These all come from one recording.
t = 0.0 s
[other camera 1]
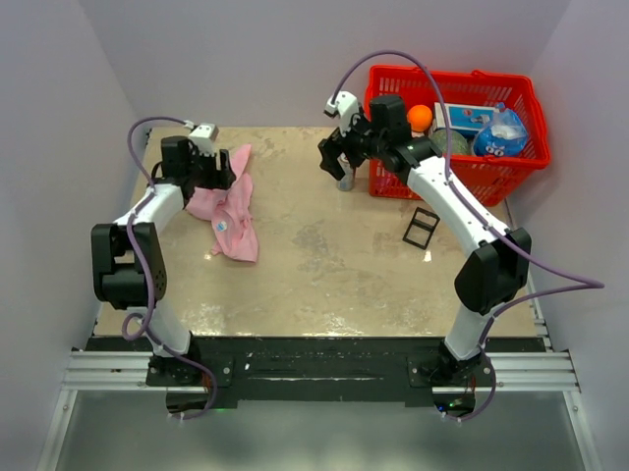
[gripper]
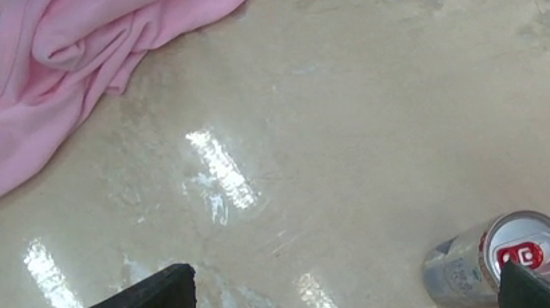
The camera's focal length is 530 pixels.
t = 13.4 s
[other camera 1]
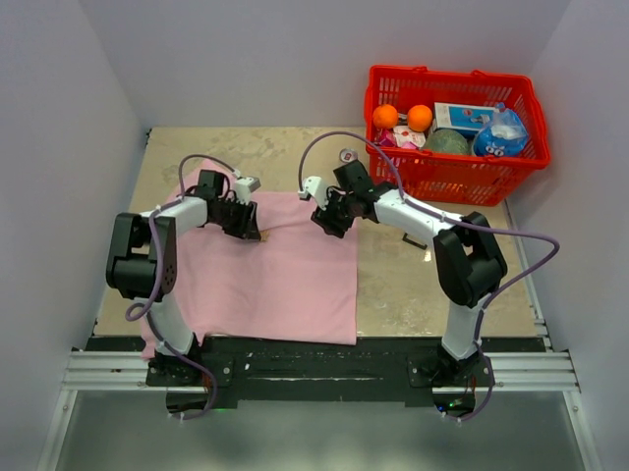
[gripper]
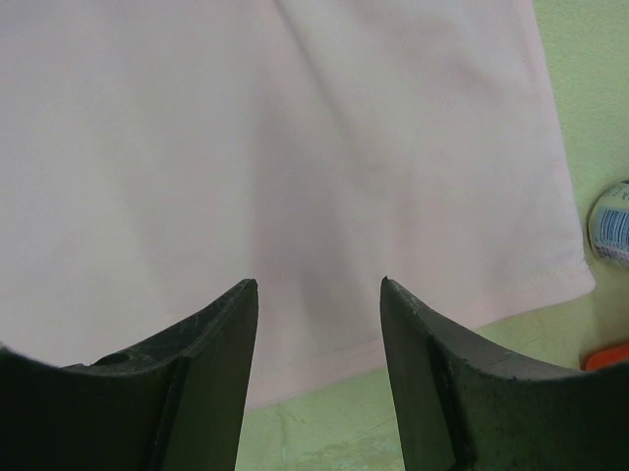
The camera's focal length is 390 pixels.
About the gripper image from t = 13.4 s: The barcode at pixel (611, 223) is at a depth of 20.2 centimeters.
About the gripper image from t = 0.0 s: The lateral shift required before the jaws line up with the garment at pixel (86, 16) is 17.8 centimeters to the left.
